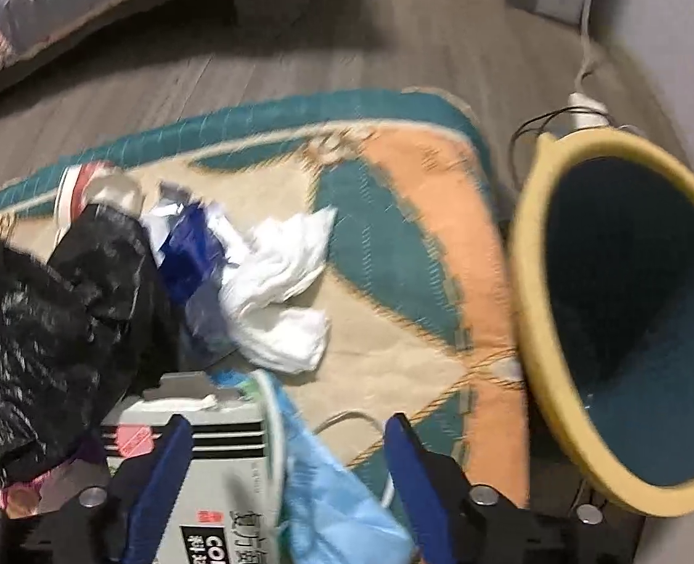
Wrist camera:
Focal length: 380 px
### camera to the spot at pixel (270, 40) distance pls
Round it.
About 70 cm

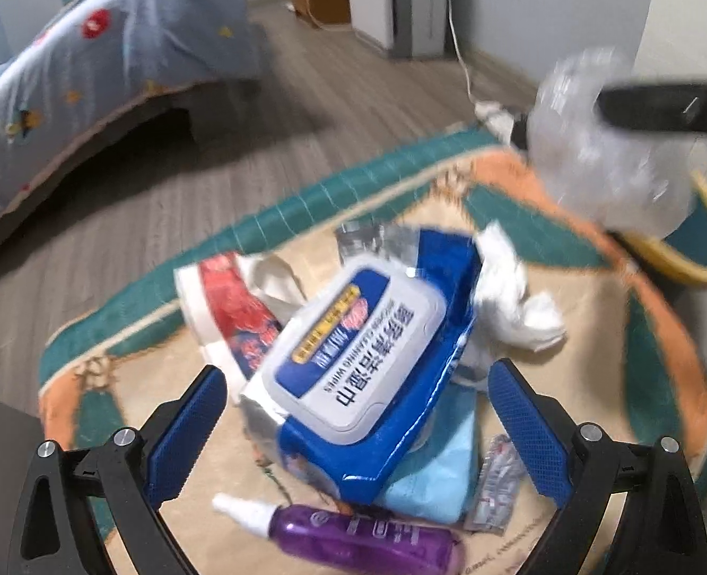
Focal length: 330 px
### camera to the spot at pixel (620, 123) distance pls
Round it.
About 7 cm

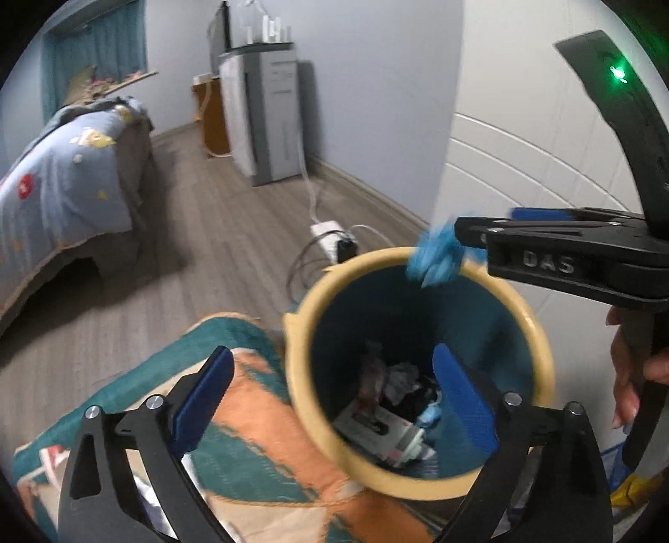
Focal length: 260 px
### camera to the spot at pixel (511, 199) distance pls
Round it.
About 29 cm

